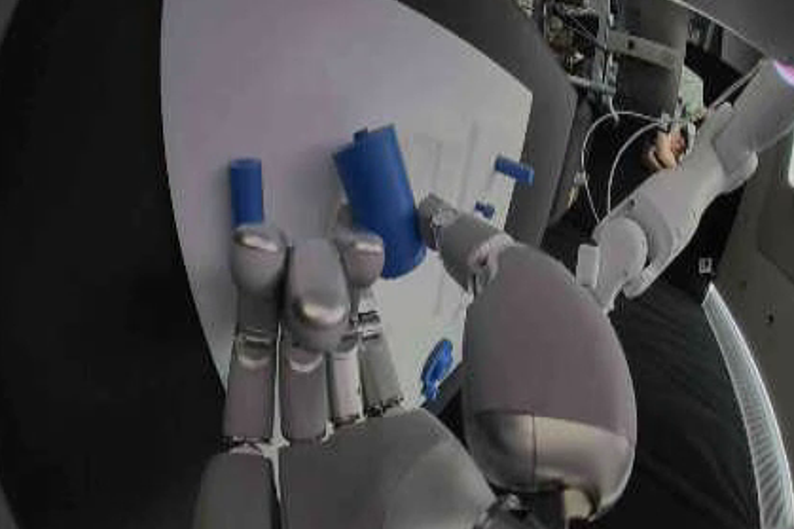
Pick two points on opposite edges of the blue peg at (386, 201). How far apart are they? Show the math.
Physical size: about 3.2 cm
Edges: (350, 211), (411, 195)
Size in pixels = sqrt((411 - 350)^2 + (211 - 195)^2) = 63 px
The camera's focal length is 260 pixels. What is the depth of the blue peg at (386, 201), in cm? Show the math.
Depth = focal length * physical size / size in pixels = 260 * 3.2 / 63 = 13.2 cm
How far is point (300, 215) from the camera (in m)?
0.131
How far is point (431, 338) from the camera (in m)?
0.319
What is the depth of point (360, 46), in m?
0.119
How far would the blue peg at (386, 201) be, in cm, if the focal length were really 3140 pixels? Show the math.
Depth = focal length * physical size / size in pixels = 3140 * 3.2 / 63 = 159.5 cm
